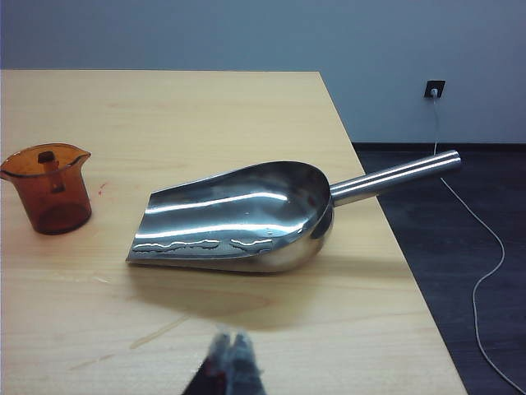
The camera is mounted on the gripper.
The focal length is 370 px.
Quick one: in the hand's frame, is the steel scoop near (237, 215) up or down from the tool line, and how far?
down: 10.3cm

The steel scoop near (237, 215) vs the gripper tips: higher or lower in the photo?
higher

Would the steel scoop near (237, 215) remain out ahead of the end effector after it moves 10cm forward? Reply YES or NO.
YES

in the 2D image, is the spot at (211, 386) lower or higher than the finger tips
lower

